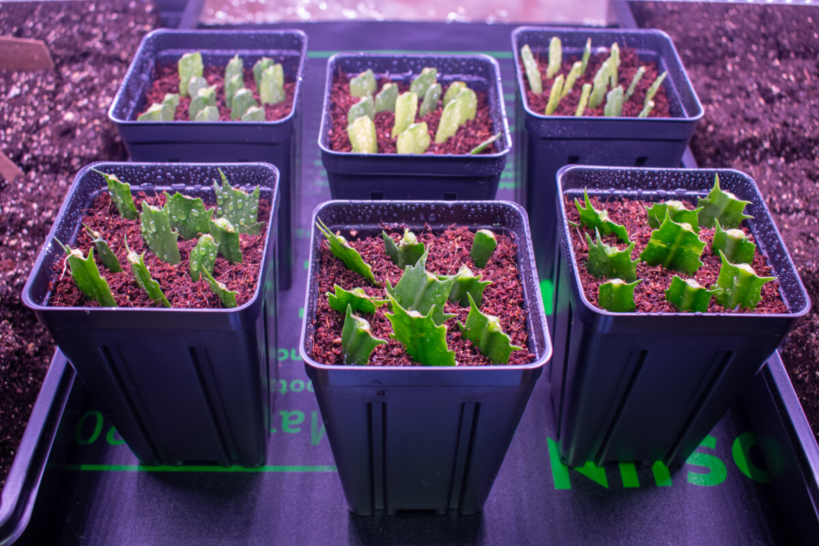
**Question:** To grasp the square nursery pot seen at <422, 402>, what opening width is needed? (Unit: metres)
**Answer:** 0.09

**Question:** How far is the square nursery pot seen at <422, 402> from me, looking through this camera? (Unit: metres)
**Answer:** 0.31

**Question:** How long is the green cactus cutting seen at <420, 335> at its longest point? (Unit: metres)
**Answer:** 0.03

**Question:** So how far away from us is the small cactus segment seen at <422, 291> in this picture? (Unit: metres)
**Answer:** 0.33

